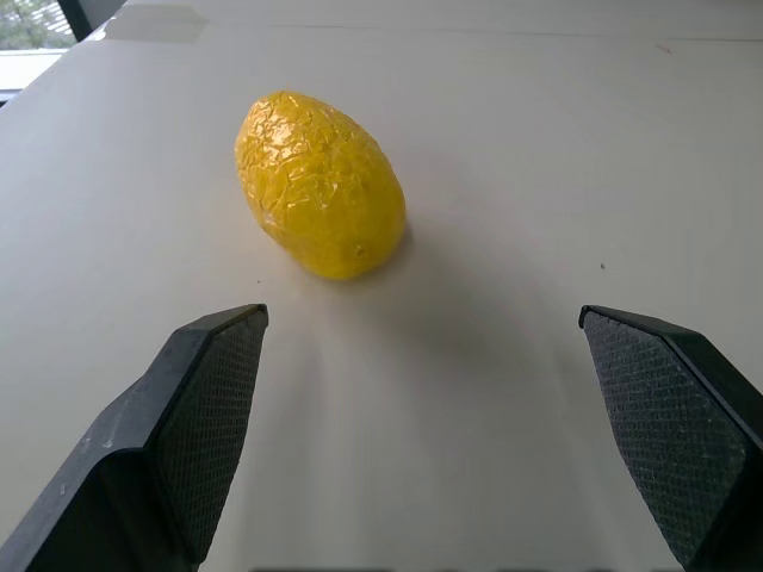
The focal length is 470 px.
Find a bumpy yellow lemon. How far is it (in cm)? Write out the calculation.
Location: (318, 181)
Edges: (271, 235), (365, 132)
Apparent size = √((365 - 271)² + (235 - 132)²) = 139 px
Actual size ≈ 4.5 cm
Distance from the camera = focal length × actual size / apparent size = 470 × 4.5 / 139 = 15.2 cm
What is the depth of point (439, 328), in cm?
14.1
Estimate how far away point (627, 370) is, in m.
0.084
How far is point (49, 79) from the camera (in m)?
0.250
